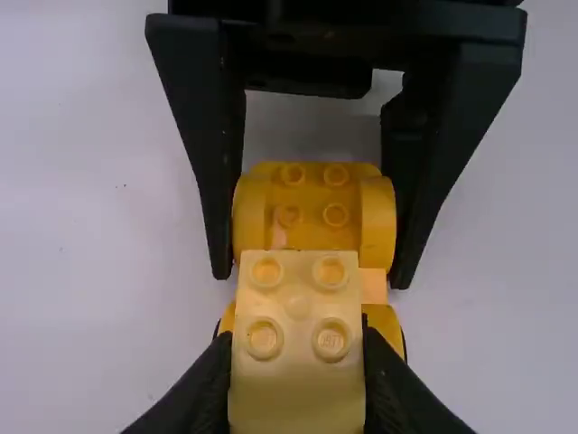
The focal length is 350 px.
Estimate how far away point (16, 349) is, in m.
0.138
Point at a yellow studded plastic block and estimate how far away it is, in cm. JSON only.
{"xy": [298, 382], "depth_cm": 8.1}
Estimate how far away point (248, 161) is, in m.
0.165
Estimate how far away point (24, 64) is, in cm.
19.6
